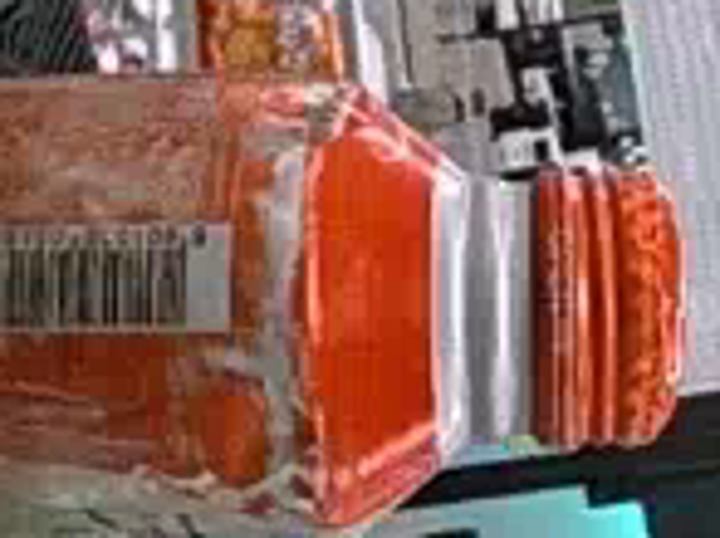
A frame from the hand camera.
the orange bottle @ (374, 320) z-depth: 0.131 meters
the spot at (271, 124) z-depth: 0.136 meters
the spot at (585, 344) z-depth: 0.139 meters
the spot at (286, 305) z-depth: 0.125 meters
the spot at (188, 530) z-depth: 0.139 meters
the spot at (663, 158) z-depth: 1.481 meters
